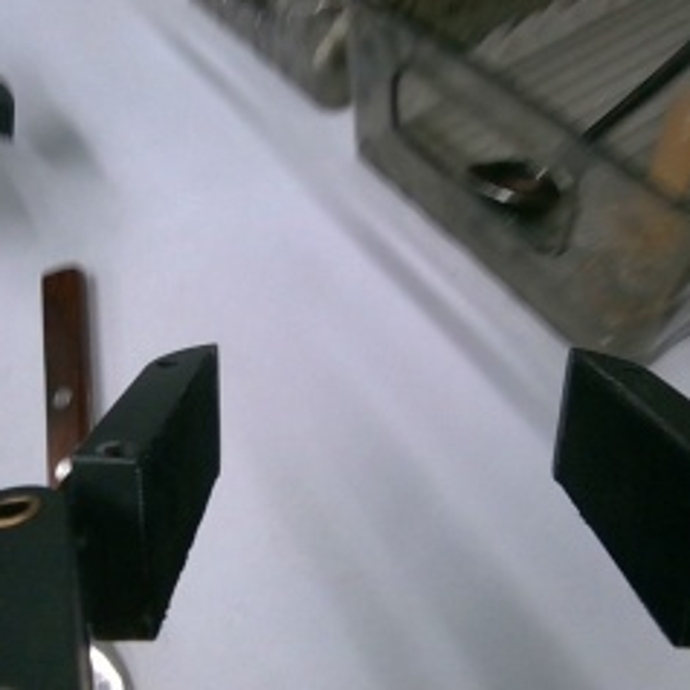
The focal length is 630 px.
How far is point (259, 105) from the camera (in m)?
0.305
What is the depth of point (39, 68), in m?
0.349
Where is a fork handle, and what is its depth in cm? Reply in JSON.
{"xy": [62, 360], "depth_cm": 22.2}
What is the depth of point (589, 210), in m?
0.167
